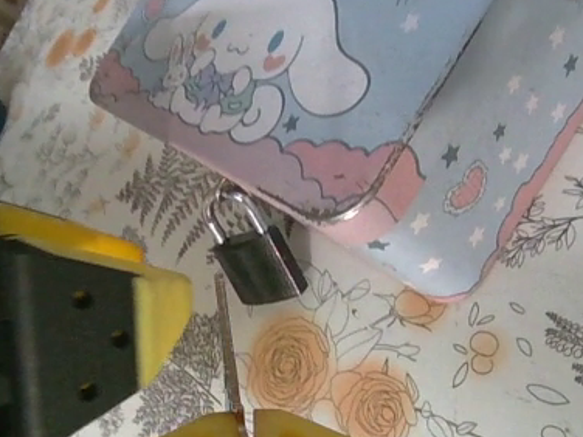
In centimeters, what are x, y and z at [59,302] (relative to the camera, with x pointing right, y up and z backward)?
(-6.2, -2.3, -15.8)

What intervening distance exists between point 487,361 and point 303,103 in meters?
0.097

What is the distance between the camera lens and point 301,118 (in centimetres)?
17.3

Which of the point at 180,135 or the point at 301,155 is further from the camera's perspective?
the point at 180,135

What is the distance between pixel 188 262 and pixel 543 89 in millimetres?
175

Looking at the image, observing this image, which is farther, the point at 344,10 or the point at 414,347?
the point at 414,347

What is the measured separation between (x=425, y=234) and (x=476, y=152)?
0.087 ft

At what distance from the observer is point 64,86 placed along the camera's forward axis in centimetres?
46.5

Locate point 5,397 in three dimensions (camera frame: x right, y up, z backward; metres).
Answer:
(-0.079, -0.049, -0.160)

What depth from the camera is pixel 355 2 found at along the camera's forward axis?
0.584 ft

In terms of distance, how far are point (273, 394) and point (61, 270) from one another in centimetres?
10.7

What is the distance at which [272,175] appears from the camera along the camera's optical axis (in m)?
0.170

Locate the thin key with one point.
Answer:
[227,347]

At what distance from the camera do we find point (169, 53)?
234 mm

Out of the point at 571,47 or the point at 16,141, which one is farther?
the point at 16,141

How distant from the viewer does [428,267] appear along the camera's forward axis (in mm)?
182

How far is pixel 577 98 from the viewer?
196mm

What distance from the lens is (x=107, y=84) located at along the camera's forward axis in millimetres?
255
